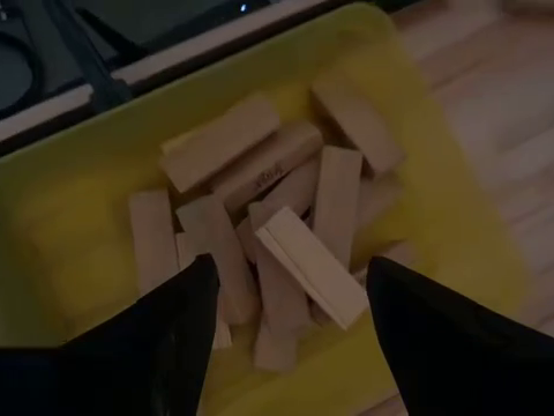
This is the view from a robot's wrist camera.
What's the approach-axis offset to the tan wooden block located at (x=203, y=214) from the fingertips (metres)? 0.106 m
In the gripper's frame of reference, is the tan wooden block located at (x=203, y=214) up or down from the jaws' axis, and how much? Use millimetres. down: 20 mm
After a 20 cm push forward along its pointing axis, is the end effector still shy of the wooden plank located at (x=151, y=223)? no
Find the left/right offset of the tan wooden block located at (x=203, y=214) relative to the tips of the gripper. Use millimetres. left: 45 mm
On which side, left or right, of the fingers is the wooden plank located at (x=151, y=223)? left
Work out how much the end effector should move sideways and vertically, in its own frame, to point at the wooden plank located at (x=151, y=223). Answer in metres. left: 0.078 m; down: 0.029 m
